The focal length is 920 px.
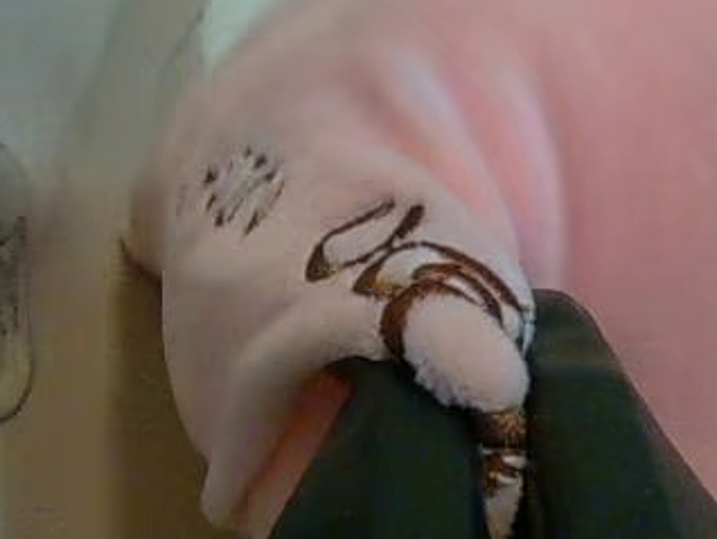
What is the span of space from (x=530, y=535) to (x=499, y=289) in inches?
0.80

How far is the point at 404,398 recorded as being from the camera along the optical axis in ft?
0.229

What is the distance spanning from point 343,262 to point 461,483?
2.8 cm

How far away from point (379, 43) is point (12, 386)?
0.513ft

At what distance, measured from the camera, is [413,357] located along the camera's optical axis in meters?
0.072

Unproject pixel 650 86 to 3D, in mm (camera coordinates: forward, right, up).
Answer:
(119, 38, 24)

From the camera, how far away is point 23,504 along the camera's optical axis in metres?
0.222

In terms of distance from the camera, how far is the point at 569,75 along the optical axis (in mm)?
120

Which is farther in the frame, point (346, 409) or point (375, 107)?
point (375, 107)

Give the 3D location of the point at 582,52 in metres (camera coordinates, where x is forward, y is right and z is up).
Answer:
(0.123, 0.030, 0.029)

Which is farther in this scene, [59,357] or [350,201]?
[59,357]

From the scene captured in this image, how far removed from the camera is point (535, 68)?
0.121 meters

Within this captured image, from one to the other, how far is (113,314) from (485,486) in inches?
9.80

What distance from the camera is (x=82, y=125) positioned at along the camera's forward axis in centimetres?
35.0

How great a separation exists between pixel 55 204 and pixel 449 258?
246 mm

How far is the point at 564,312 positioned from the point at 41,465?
0.187m

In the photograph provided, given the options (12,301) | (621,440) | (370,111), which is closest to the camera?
(621,440)

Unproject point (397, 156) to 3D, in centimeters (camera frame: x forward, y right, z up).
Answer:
(10.8, 0.5, 1.3)

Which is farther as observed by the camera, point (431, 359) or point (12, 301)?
point (12, 301)

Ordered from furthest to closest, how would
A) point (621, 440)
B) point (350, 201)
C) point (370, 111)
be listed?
point (370, 111) > point (350, 201) > point (621, 440)

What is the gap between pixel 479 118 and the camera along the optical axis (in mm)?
115

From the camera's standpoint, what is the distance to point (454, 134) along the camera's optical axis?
0.371ft

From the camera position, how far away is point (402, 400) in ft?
0.229
